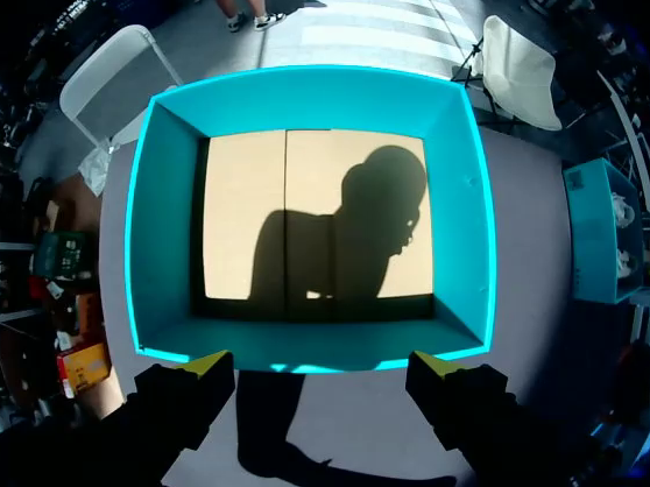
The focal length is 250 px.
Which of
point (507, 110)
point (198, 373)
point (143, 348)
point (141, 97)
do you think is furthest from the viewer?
point (141, 97)

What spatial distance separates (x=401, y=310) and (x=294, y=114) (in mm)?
310

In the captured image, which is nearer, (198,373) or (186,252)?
(198,373)

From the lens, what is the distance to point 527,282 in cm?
34.2

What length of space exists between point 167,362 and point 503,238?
615mm

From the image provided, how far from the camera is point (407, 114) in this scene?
0.951 feet

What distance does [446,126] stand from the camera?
0.27m

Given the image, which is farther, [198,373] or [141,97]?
[141,97]

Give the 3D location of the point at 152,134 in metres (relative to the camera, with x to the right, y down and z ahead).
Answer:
(-0.201, -0.133, 0.217)

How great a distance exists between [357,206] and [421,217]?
96mm

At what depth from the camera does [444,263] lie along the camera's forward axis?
0.30 m

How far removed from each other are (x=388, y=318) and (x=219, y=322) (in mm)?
236

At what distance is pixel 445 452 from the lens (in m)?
0.31

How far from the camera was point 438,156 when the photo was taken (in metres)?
0.30

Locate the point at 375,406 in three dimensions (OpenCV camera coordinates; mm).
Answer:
(81, 255, 322)

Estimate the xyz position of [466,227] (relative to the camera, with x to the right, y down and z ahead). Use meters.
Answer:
(0.160, -0.020, 0.246)

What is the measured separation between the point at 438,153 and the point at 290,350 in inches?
12.27

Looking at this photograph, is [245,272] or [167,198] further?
[245,272]

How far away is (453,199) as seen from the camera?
272mm

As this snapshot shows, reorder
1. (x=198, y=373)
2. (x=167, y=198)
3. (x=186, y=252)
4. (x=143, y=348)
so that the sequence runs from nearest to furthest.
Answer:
(x=198, y=373) → (x=143, y=348) → (x=167, y=198) → (x=186, y=252)

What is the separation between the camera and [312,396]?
0.32 metres

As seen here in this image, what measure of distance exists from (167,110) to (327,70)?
0.21m

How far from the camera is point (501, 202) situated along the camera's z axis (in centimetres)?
35.0
